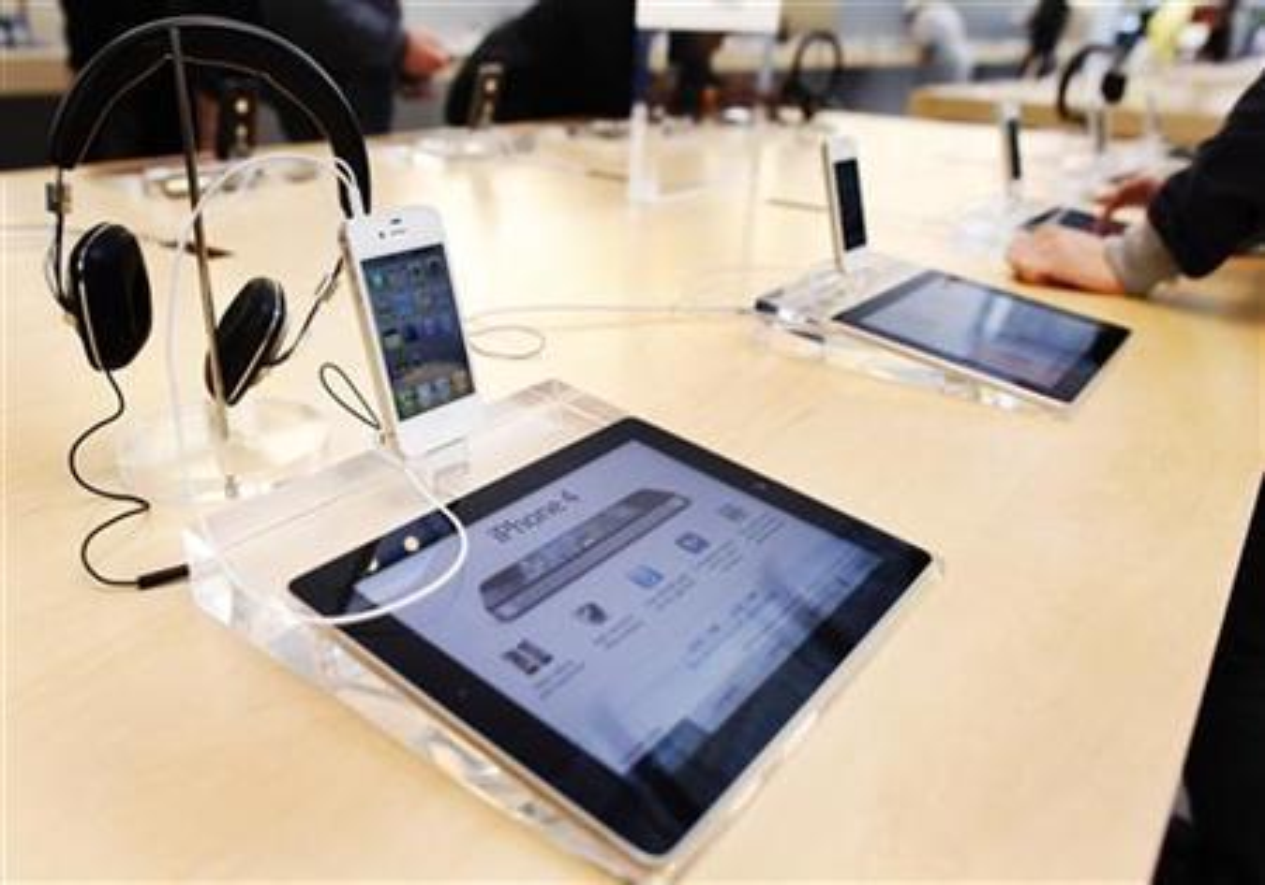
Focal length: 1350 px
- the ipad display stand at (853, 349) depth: 94.3 cm
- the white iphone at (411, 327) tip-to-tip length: 12.0 cm
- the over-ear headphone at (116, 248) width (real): 16.1 cm
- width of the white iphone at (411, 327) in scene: 4.8 cm
